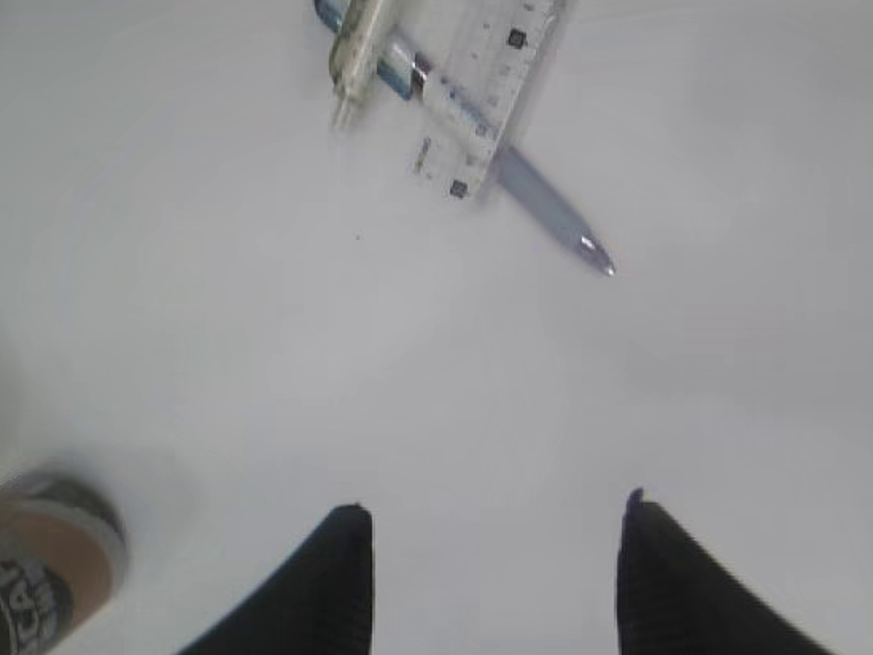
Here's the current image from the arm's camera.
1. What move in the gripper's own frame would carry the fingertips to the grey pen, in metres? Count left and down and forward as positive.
[0.028, -0.067, 0.173]
